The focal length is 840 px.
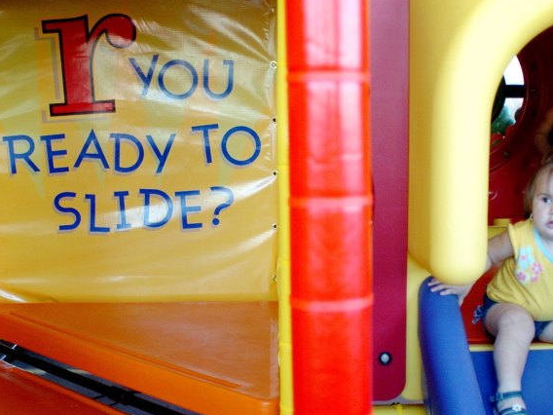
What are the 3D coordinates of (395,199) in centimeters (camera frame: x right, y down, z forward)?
(33, -2, 232)

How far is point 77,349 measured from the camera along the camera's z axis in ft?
8.77

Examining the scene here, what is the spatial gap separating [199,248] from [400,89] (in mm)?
1178

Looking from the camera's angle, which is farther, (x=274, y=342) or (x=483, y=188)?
(x=274, y=342)

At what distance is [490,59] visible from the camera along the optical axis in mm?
1895

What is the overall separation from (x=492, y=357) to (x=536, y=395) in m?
0.17

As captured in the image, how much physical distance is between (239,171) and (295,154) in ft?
5.26

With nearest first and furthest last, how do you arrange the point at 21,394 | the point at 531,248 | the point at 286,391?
1. the point at 286,391
2. the point at 531,248
3. the point at 21,394

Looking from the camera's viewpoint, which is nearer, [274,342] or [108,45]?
[274,342]

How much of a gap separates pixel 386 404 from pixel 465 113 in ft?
3.07

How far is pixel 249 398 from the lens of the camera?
2.14 meters

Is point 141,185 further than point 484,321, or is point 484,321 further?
point 141,185

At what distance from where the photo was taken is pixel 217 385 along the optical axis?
225 centimetres

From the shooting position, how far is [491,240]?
231 centimetres

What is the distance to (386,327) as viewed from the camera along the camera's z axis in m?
2.35

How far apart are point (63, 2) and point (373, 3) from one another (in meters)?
1.34

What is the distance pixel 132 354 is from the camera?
99.1 inches

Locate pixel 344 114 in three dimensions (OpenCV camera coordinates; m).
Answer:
(0.12, -0.16, 1.49)

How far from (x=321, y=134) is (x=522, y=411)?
95 centimetres

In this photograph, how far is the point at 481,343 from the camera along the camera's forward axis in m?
2.29

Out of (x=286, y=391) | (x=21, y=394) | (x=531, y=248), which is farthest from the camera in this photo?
(x=21, y=394)

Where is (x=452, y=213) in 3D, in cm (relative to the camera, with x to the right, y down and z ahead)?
(40, 1, 194)

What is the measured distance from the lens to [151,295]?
3.20 metres
